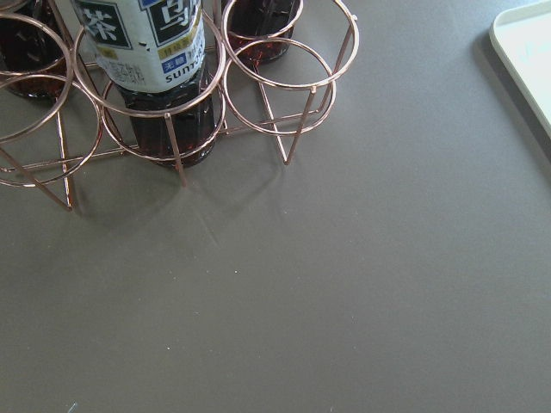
- Distance of point (362,284) relative to point (443,354)? [meters]
- approx. 0.084 m
- Please compute the straight-line distance between point (107,20) and point (176,42). [meters]
- approx. 0.034 m
- What's the camera depth reading for point (107,20)? [meters]
- approx. 0.183 m
- From the viewpoint of this shot, is point (95,274) under 0.7 m away? True or false?
- true
- How far is point (219,220) from where the picture was taken? [meters]
- approx. 0.328 m
- distance from camera to point (176,42)? [meters]
- approx. 0.205 m
- Is point (362,284) less than 0.6 m from the camera? True or false?
- true
- How far away from the viewer does point (220,264) sit? [meters]
- approx. 0.317 m
